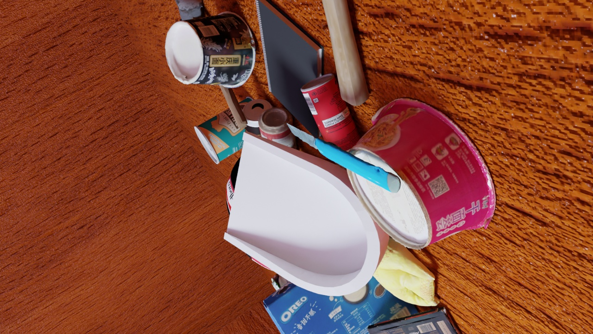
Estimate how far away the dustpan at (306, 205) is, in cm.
62.7
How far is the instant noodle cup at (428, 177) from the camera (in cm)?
49.2
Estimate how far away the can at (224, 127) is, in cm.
99.5
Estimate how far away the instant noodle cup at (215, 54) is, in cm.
76.0
